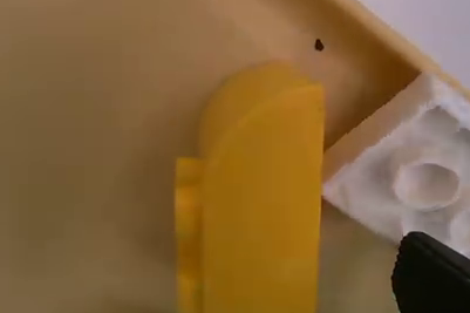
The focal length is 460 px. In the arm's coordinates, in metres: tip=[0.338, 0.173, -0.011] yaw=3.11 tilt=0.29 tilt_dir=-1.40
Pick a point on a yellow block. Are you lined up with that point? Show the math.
Yellow block: pixel (260, 232)
Where the gripper would land: (190, 260)
Gap right in the image ~ 0.013 m
Gap up in the image ~ 0.013 m
Image right, in the arm's axes = (cos(yaw), sin(yaw)) = (cos(3.11), sin(3.11)) = (-1.000, 0.032)
Image up, in the arm's axes = (-sin(yaw), cos(yaw)) = (-0.032, -1.000)
Move = gap right * image right + gap up * image up = 0.013 * (-1.000, 0.032) + 0.013 * (-0.032, -1.000) = (-0.013, -0.013) m
New position = tip + move = (0.338, 0.173) + (-0.013, -0.013) = (0.325, 0.160) m
Length of the move = sqrt((-0.013)**2 + (-0.013)**2) = 0.018 m
Lined up (within 0.02 m)? 0.018 < 0.02, so yes
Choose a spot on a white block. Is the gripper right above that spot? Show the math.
White block: pixel (436, 149)
Where the gripper would land: (190, 260)
Gap right in the image ~ 0.049 m
Gap up in the image ~ 0.023 m
Image right, in the arm's axes = (cos(yaw), sin(yaw)) = (cos(3.11), sin(3.11)) = (-1.000, 0.032)
Image up, in the arm's axes = (-sin(yaw), cos(yaw)) = (-0.032, -1.000)
Move = gap right * image right + gap up * image up = 0.049 * (-1.000, 0.032) + 0.023 * (-0.032, -1.000) = (-0.050, -0.021) m
New position = tip + move = (0.338, 0.173) + (-0.050, -0.021) = (0.288, 0.152) m
Length of the move = sqrt((-0.050)**2 + (-0.021)**2) = 0.054 m
Lined up (within 0.02 m)? 0.054 >= 0.02, so no
